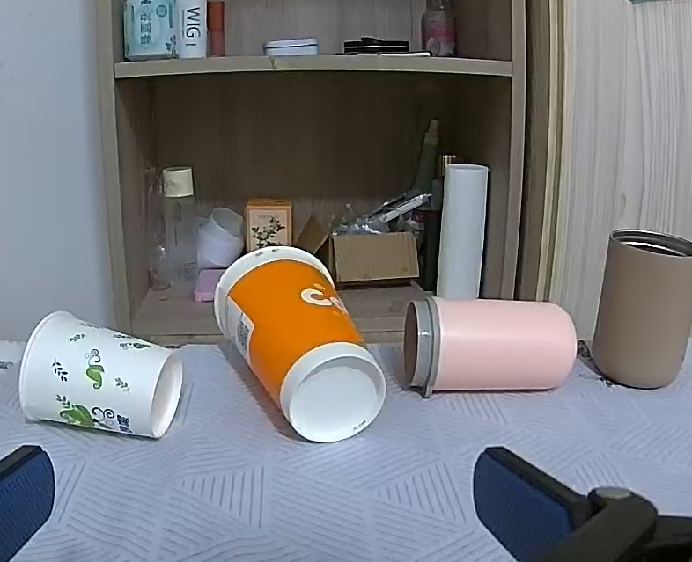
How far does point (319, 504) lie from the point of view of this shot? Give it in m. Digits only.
0.321
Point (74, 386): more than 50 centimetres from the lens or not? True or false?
false
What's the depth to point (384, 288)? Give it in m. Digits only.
0.910
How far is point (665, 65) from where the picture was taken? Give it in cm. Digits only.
68.6
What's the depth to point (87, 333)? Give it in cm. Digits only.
36.2
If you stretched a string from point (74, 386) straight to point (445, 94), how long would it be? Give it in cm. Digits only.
78.8
